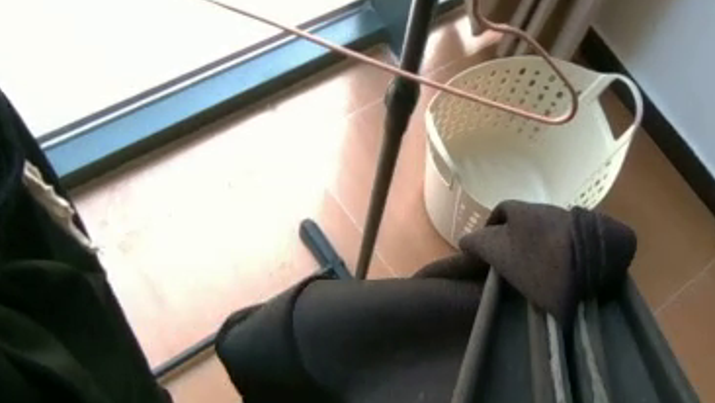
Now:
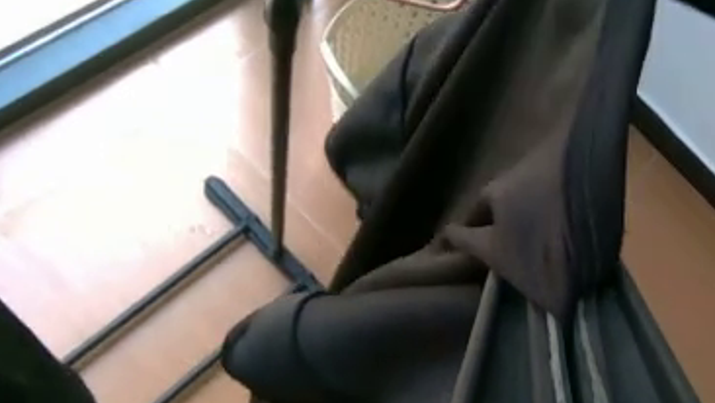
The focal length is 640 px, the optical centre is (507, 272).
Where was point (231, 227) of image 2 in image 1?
[318, 268]
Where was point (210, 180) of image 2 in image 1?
[305, 222]
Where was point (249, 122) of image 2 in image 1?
[348, 172]
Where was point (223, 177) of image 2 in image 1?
[318, 221]
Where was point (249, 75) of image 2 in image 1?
[354, 129]
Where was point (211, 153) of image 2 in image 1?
[307, 195]
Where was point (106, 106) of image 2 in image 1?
[226, 146]
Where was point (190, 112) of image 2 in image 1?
[297, 158]
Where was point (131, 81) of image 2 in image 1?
[251, 125]
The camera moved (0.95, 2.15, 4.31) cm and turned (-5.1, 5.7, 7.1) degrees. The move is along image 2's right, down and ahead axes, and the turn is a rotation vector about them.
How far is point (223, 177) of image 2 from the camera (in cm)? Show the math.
Match in image 1: (318, 221)
Lens distortion: small
Corrected for the turn = (318, 221) rotated by (5.1, -5.7, -7.1) degrees = (236, 189)
Parallax in x = 236 − 223 = 13 px
Pixels from centre = 236 − 507 = -271 px
Depth = (focal length × move right − pixels from centre × move ahead) ÷ parallax = (640 × 0.95 − (-271) × 4.31) ÷ 13 = (608 − (-1168.01)) ÷ 13 = 1776.01 ÷ 13 = 136.6 cm
